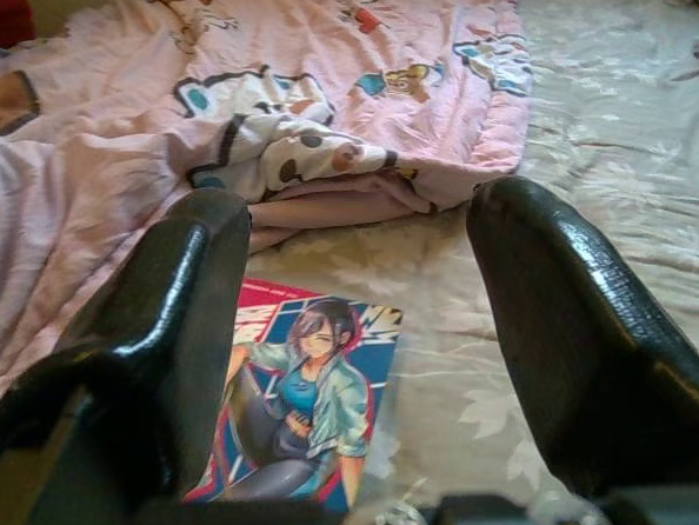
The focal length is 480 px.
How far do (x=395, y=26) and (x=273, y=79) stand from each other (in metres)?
0.280

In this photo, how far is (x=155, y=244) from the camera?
0.067 metres

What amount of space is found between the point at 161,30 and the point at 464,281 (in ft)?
1.977

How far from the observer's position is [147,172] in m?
0.357

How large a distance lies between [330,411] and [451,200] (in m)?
0.245

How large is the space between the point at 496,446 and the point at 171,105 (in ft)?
1.593

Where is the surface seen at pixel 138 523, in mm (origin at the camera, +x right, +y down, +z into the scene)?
(-23, 28, 51)

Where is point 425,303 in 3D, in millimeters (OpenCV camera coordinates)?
(63, 34, 392)

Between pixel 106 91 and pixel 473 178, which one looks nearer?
pixel 473 178

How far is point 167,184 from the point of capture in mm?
370

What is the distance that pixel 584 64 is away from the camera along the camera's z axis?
2.467 feet

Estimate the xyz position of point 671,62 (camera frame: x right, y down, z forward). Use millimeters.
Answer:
(525, -325, 763)

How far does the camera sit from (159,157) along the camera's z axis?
1.193 feet

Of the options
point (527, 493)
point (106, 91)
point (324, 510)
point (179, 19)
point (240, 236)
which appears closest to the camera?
point (324, 510)

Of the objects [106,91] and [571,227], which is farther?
[106,91]

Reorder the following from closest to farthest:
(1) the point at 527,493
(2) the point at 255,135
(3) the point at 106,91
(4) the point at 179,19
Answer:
1. (1) the point at 527,493
2. (2) the point at 255,135
3. (3) the point at 106,91
4. (4) the point at 179,19

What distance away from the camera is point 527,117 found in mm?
604

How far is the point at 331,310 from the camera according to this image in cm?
36.5

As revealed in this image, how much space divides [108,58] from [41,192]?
0.370 m

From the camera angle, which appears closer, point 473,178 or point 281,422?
point 281,422

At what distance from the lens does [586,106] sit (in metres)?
0.654

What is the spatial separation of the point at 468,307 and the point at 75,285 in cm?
29.4

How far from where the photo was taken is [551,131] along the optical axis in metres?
0.601
